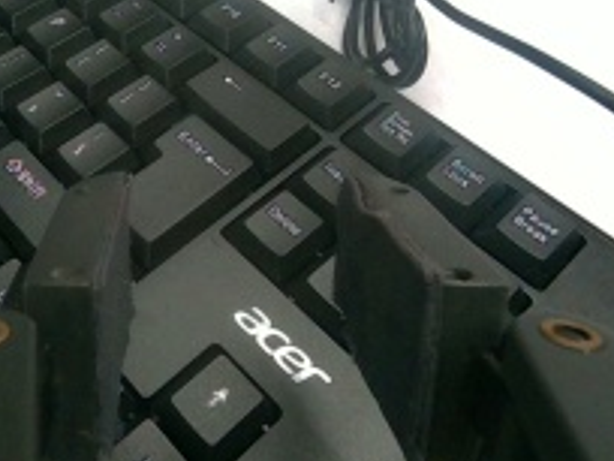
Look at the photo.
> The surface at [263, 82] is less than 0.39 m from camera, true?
Yes
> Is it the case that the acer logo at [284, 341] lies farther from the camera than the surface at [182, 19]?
No
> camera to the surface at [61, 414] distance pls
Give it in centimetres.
7.2 cm
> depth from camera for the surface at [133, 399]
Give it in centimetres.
12.8 cm
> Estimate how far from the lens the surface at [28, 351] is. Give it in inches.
2.5 in
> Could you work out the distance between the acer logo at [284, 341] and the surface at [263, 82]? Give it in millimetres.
74 mm
